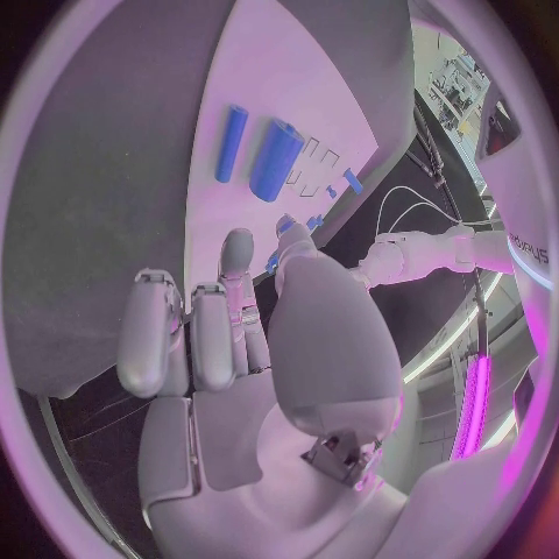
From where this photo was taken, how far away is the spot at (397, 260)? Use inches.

approximately 13.8 inches

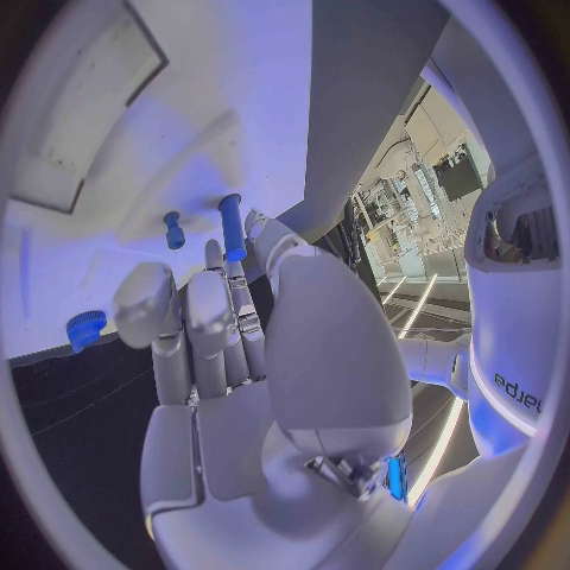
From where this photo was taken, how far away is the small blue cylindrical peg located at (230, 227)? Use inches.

approximately 4.7 inches

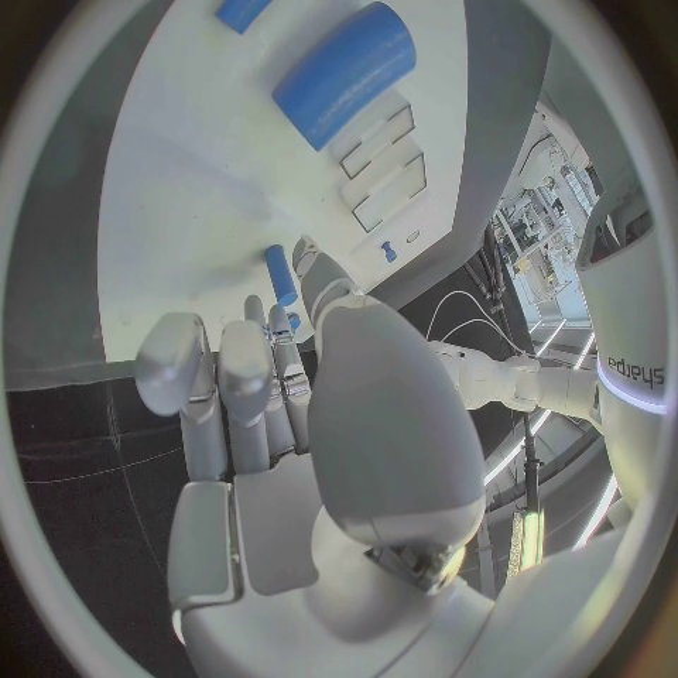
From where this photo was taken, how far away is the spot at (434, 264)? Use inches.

approximately 16.9 inches

